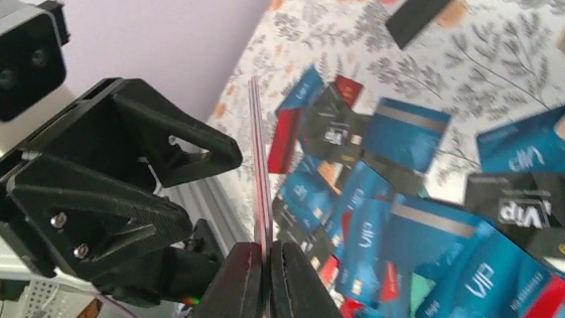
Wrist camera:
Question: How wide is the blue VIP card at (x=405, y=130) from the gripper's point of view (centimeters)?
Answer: It measures about 5.3 centimeters.

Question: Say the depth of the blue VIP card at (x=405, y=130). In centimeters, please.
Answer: About 38.7 centimeters.

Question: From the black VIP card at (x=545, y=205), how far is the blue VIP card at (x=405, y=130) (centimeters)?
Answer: About 13.5 centimeters apart.

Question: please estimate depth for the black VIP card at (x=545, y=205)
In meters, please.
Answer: About 0.268 meters from the camera.

